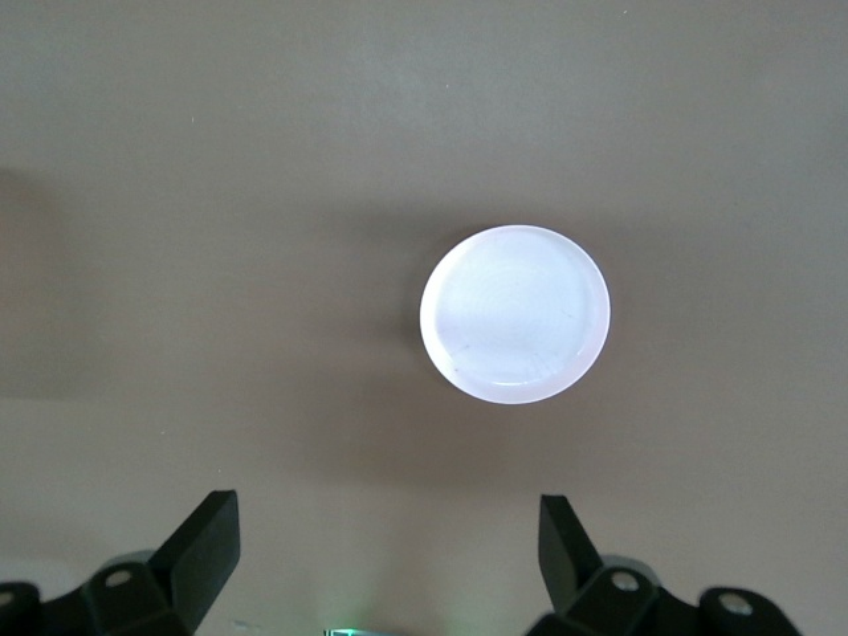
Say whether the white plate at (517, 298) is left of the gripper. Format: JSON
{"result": false}
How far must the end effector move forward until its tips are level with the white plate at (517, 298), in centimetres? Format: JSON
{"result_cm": 35.9}
